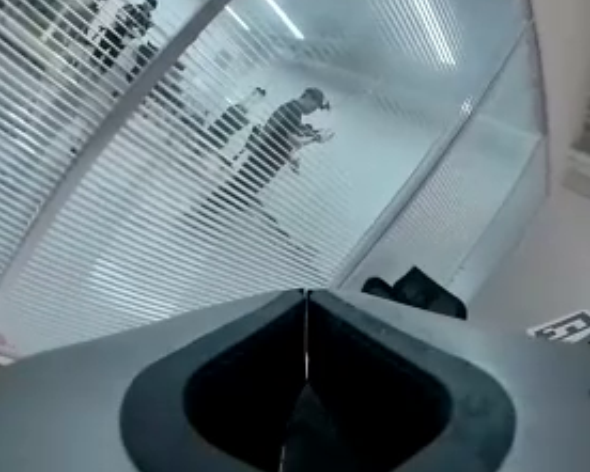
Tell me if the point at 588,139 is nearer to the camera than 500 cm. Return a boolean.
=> True
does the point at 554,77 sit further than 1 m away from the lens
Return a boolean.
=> True
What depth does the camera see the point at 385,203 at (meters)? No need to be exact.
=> It's roughly 1.22 m from the lens.
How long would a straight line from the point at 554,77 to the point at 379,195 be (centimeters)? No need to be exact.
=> They're about 155 cm apart.
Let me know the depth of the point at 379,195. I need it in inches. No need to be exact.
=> Depth: 46 in.
